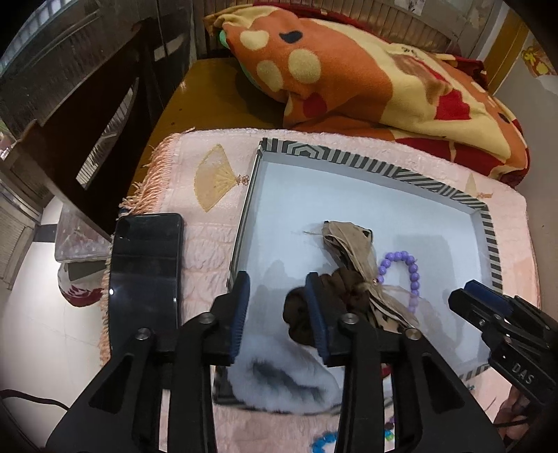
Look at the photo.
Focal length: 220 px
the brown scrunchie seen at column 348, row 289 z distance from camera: 15 cm.
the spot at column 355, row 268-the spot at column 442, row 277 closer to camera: The spot at column 355, row 268.
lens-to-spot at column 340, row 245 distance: 16 cm.
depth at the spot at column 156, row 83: 39 cm.
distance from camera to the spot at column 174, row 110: 26 cm.
